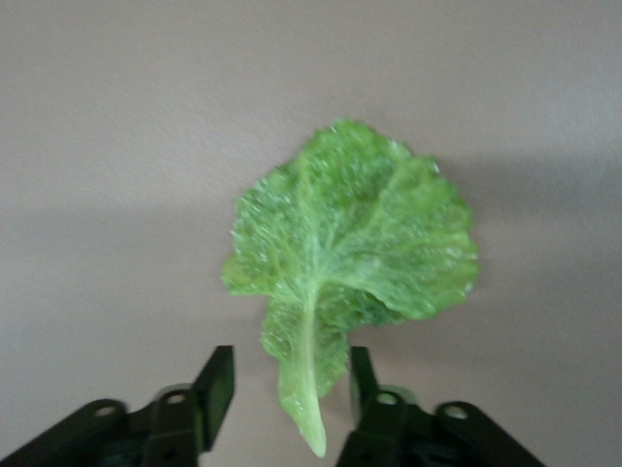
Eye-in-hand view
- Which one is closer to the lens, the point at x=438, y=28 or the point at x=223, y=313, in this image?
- the point at x=438, y=28
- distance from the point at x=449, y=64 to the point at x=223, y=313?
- about 7.3 inches
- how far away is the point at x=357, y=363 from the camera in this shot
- about 5.6 inches
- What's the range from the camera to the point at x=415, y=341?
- about 8.4 inches
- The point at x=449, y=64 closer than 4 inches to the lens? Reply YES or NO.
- NO
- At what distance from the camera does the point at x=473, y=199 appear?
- about 7.7 inches
